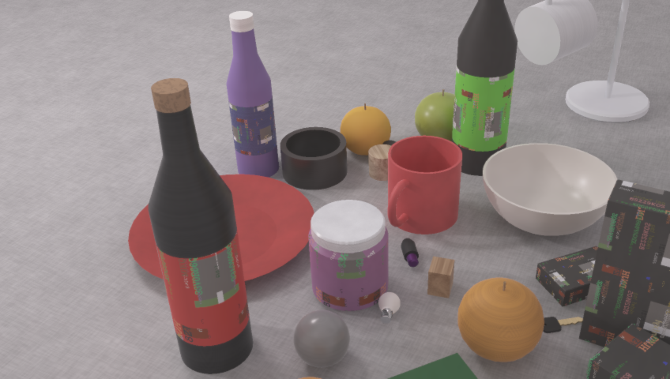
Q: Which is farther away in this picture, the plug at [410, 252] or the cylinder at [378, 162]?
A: the cylinder
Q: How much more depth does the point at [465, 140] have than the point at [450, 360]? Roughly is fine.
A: 31 cm
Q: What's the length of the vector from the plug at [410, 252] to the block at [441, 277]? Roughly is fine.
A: 7 cm
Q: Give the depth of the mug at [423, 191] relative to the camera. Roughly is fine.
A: 87 cm
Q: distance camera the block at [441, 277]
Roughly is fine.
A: 79 cm
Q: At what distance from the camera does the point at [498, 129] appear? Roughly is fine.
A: 97 cm
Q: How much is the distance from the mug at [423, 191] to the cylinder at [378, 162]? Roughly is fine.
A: 14 cm
